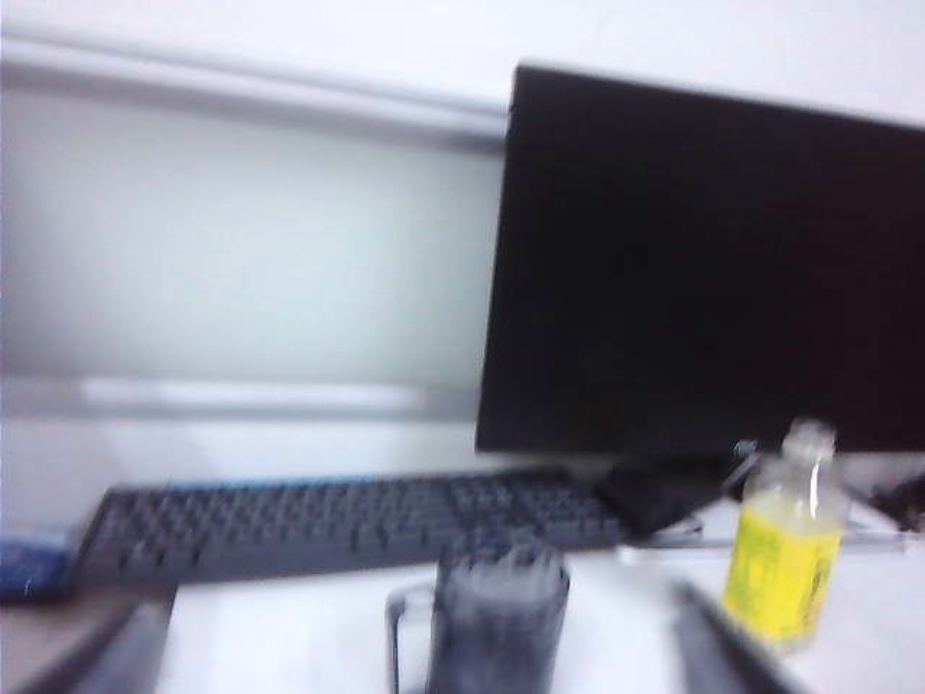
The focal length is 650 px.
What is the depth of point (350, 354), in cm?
62.7
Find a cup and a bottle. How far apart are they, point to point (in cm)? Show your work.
Cup: at (500, 615), depth ≈ 34.2 cm
Bottle: at (789, 557), depth ≈ 45.3 cm
Difference across the image ≈ 20.3 cm
Depth difference = 45.3 − 34.2 = 11.1 cm
Distance = √(difference across the image² + depth difference²) = √(20.3² + 11.1²) = 23.1 cm
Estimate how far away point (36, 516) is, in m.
0.574
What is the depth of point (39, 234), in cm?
53.4
